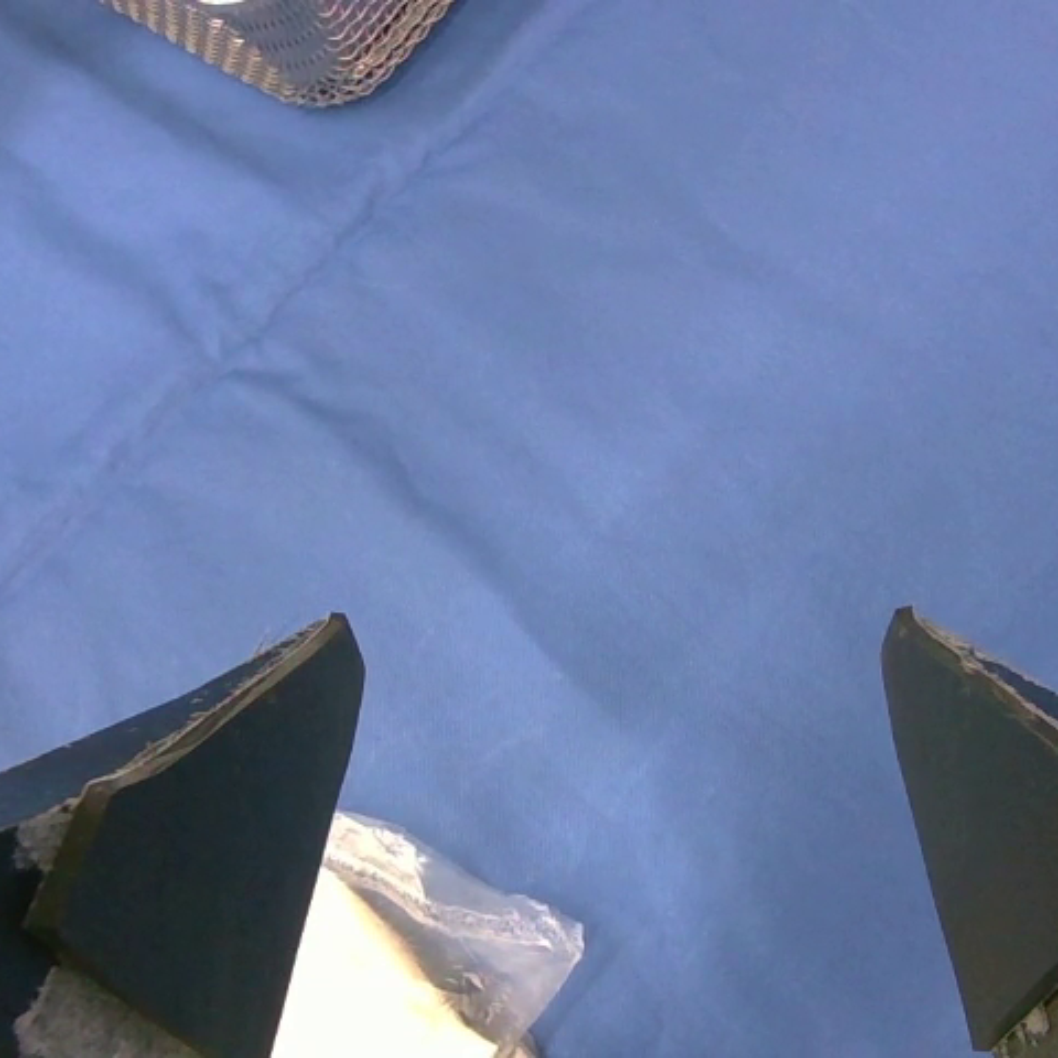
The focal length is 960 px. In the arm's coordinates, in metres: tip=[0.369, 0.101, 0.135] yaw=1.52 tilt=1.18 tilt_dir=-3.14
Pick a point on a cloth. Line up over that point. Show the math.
Cloth: at (746, 325)
Going straight down, the gripper lands at: (678, 715)
Offset right in the image ≈ 0.023 m
Offset up in the image ≈ 0.118 m
Image right, in the arm's axes = (cos(yaw), sin(yaw)) = (cos(1.52), sin(1.52)) = (0.051, 0.999)
Image up, in the arm's axes = (-sin(yaw), cos(yaw)) = (-0.999, 0.051)
Move = offset right × image right + offset up × image up = 0.023 × (0.051, 0.999) + 0.118 × (-0.999, 0.051) = (-0.117, 0.029) m
Target = tip + move = (0.369, 0.101) + (-0.117, 0.029) = (0.252, 0.130) m
Length of the move = √((-0.117)² + 0.029²) = 0.121 m
Lined up before moving (within 0.02 m)? 0.121 ≥ 0.02, so no
